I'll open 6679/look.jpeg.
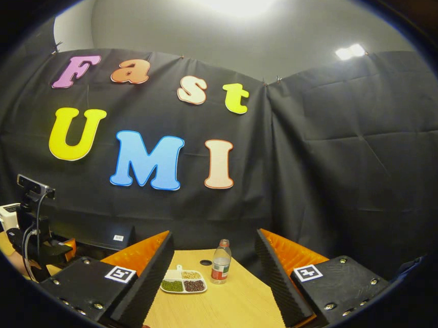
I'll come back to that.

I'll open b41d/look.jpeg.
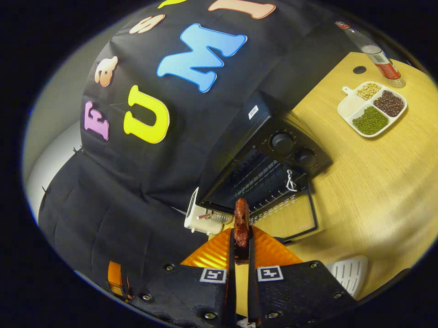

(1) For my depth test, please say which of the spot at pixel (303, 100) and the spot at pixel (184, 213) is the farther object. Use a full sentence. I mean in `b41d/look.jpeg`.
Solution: Depth comparison of the spot at pixel (303, 100) and the spot at pixel (184, 213): the farther is the spot at pixel (184, 213).
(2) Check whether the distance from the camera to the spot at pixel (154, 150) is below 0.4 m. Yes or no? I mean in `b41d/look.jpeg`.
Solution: No
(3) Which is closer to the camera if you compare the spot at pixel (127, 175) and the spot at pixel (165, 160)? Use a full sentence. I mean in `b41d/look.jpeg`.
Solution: For the spot at pixel (127, 175) versus the spot at pixel (165, 160), closer to the camera is the spot at pixel (165, 160).
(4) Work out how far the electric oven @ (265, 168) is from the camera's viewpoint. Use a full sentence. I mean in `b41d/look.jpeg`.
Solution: The range from the camera to the electric oven @ (265, 168) is 0.407 m.
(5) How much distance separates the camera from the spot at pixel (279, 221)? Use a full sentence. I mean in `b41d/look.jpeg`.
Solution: The estimated depth of the spot at pixel (279, 221) from the camera is 0.303 m.
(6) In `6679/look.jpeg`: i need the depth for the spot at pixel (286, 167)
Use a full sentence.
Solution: Measured from the camera, the spot at pixel (286, 167) is 0.928 m away.
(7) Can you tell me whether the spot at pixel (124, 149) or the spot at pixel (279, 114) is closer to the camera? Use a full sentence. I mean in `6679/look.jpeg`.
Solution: Of the spot at pixel (124, 149) and the spot at pixel (279, 114), nearest the camera position is the spot at pixel (124, 149).
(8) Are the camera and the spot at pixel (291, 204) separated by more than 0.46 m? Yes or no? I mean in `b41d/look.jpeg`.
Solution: No
